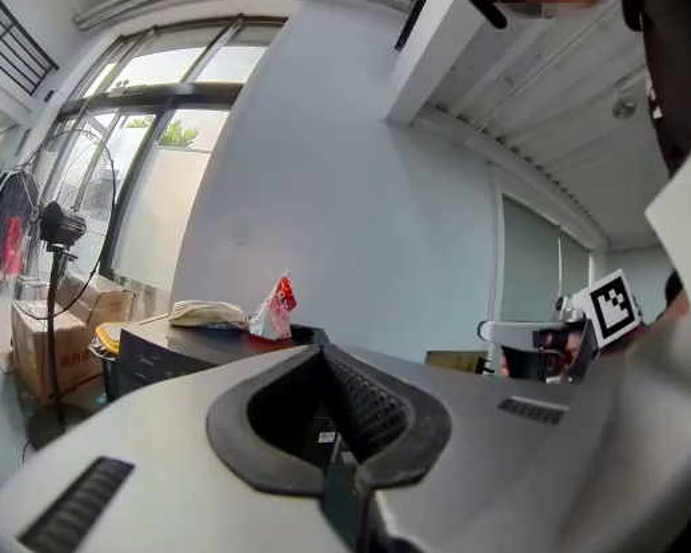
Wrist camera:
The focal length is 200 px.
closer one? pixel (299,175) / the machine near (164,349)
the machine near (164,349)
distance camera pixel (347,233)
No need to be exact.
1.2m
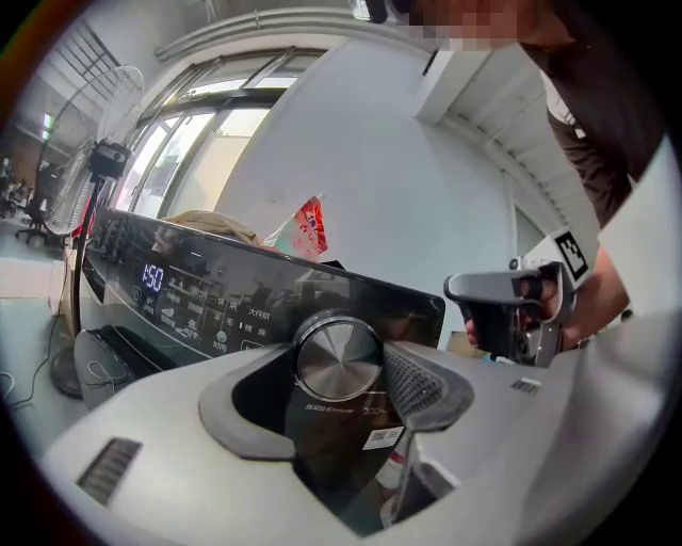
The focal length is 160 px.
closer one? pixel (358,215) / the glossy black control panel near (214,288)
the glossy black control panel near (214,288)
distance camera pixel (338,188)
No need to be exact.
0.9m
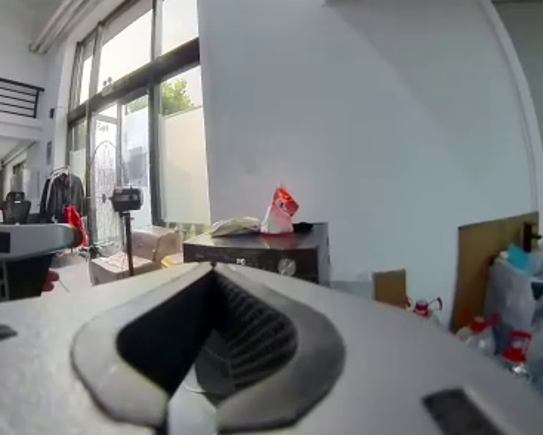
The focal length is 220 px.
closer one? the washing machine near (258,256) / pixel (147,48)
the washing machine near (258,256)
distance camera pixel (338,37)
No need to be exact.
1.2m
